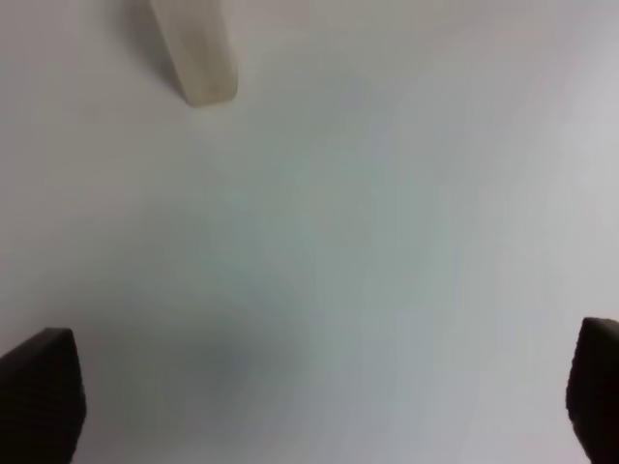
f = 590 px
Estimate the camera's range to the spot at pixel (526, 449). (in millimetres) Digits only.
314
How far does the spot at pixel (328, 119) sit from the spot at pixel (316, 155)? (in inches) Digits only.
1.2
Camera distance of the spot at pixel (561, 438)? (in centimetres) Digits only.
31.7
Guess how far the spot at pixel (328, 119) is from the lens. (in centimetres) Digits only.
41.4
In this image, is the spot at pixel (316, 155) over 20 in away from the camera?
No
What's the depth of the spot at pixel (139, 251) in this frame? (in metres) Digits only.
0.364
